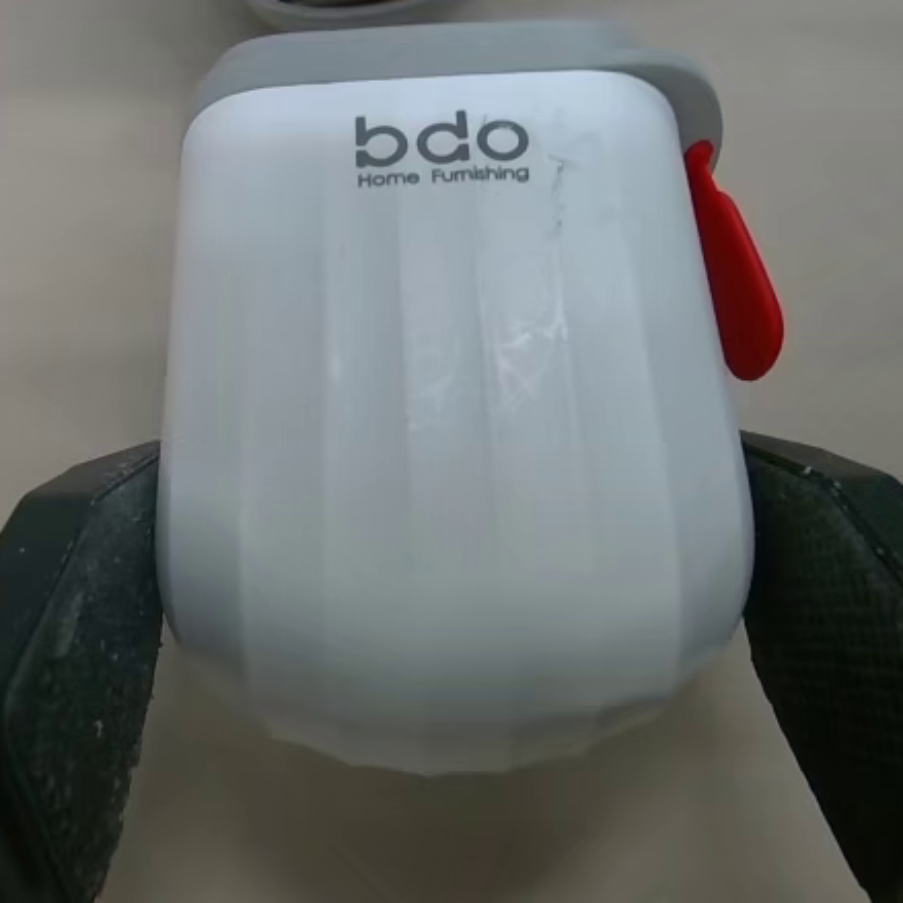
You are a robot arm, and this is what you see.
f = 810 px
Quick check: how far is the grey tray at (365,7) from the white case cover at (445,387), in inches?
4.8 in.

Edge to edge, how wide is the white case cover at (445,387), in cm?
5.7 cm.

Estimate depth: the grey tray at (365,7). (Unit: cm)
16.7 cm.

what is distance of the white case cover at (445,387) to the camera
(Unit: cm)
7.7 cm.

